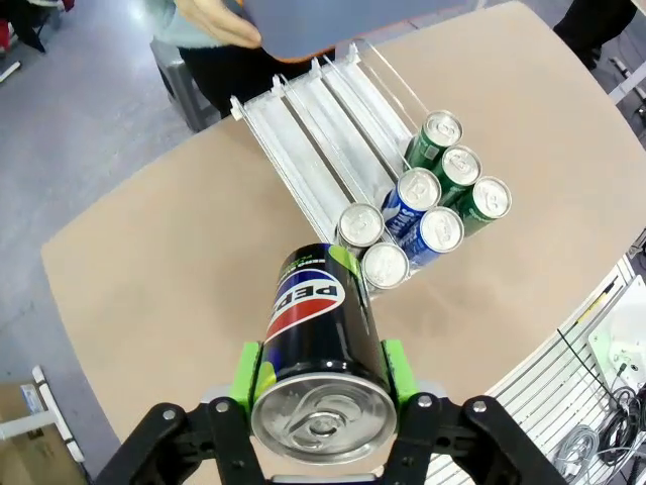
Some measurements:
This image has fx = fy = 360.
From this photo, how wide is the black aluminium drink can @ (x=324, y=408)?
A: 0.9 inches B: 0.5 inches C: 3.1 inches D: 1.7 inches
D
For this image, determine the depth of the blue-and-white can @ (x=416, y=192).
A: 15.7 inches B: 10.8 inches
A
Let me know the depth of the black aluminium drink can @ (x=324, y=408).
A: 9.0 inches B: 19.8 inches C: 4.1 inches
C
